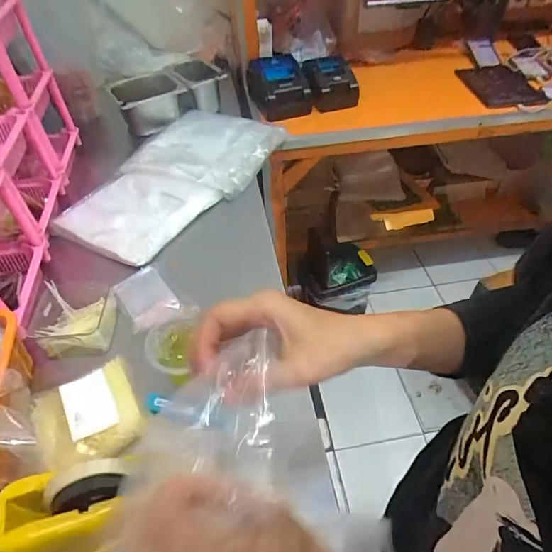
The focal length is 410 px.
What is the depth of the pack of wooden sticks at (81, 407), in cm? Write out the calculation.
Edges: (37, 451), (143, 411)
Physical size ≈ 14.3 cm
Apparent size = √((143 - 37)² + (451 - 411)²) = 113 px
Distance = focal length × physical size / apparent size = 410 × 14.3 / 113 = 51.9 cm
